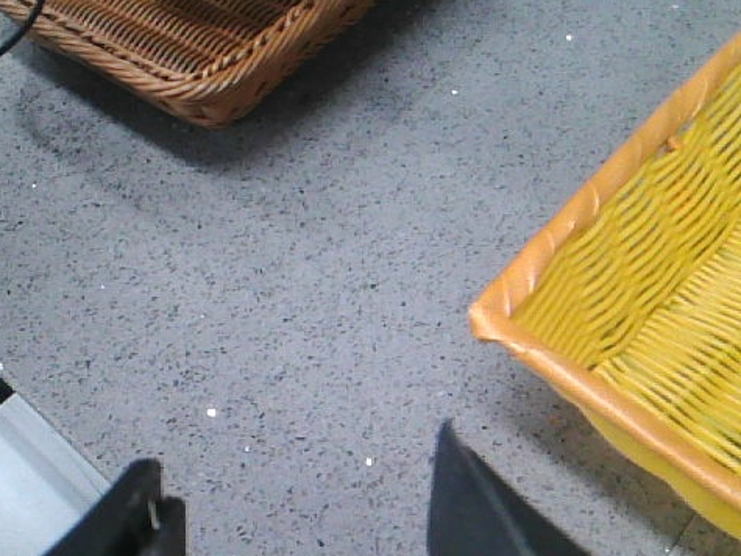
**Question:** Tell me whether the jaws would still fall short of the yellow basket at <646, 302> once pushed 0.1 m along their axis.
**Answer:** yes

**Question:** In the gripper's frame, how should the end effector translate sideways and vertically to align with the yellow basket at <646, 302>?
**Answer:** It's 149 mm to the right and 46 mm down.

